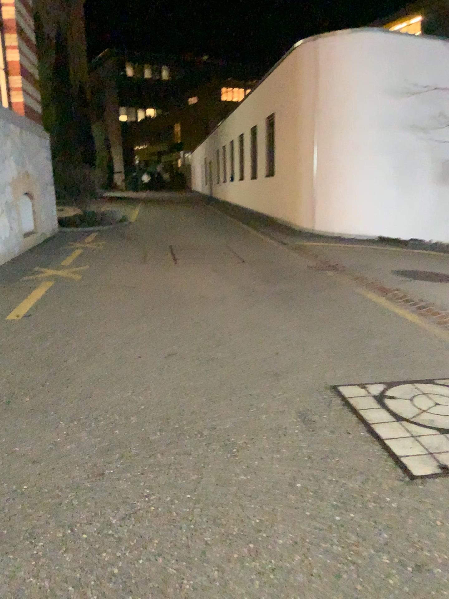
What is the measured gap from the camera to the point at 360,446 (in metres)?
2.61

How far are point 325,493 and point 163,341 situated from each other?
2258 millimetres

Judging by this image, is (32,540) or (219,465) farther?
(219,465)

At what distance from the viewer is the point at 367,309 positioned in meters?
4.94

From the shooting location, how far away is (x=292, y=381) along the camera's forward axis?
3480 mm

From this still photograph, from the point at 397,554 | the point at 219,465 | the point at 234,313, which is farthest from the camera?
the point at 234,313

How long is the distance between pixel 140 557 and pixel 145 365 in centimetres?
194

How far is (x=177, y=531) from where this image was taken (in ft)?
6.59

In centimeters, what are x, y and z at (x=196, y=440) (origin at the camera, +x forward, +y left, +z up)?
(269, 15, -80)

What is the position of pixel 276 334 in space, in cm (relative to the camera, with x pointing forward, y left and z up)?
(439, -47, -37)

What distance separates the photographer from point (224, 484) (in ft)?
7.56

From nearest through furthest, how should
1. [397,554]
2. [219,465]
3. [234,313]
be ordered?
1. [397,554]
2. [219,465]
3. [234,313]

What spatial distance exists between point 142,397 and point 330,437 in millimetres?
1210

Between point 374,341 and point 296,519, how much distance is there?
242 centimetres

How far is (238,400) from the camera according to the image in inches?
125

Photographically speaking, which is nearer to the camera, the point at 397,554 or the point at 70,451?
the point at 397,554

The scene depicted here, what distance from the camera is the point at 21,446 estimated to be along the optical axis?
2619 mm

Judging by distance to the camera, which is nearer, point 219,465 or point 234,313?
point 219,465

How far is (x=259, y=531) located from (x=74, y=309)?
346cm

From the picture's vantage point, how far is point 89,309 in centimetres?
495

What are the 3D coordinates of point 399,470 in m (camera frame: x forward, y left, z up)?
(2.41, -0.86, -0.86)

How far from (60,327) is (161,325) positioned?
3.00 ft

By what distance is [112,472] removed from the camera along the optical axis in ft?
7.84
